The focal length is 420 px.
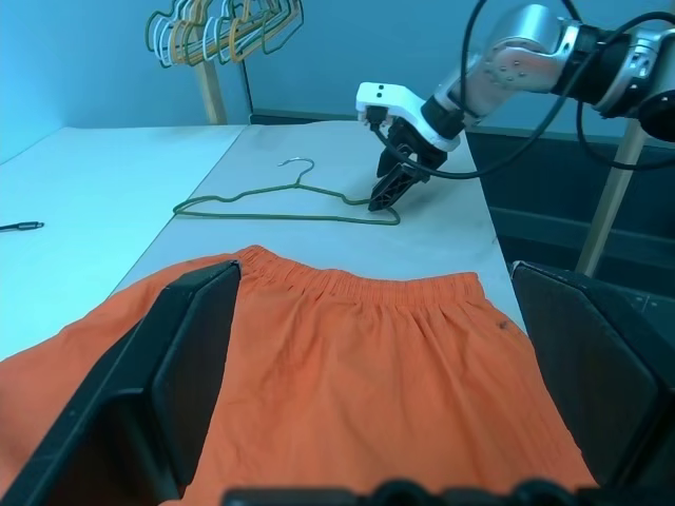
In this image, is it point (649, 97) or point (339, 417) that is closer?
point (339, 417)

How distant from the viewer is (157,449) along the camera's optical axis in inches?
2.54

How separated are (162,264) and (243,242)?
0.293 feet

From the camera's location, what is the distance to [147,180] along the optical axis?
63.5 cm

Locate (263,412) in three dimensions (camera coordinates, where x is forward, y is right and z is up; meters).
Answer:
(0.270, -0.047, -0.104)

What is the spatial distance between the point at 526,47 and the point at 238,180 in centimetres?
40.9

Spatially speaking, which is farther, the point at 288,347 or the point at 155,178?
the point at 155,178

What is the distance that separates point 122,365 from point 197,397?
1.6cm

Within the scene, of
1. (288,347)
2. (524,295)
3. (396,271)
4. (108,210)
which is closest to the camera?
(524,295)

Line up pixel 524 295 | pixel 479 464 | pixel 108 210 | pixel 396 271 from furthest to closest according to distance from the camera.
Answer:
pixel 108 210, pixel 396 271, pixel 479 464, pixel 524 295

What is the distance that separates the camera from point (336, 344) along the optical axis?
313 millimetres

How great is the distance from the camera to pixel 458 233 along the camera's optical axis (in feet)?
1.47

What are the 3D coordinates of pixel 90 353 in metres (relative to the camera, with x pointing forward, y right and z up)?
(0.333, -0.198, -0.081)

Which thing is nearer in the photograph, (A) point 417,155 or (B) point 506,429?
(B) point 506,429

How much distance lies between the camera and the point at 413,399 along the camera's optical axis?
27.5cm

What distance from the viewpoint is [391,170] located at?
1.545ft

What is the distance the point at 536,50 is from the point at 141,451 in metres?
0.40

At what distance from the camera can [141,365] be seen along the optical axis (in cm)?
6.3

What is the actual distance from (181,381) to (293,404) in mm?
222

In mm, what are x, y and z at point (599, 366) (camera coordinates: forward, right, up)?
(71, 46, -19)

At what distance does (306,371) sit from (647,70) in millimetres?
359

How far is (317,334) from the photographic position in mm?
324

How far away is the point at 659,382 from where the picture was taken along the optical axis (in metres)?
0.06
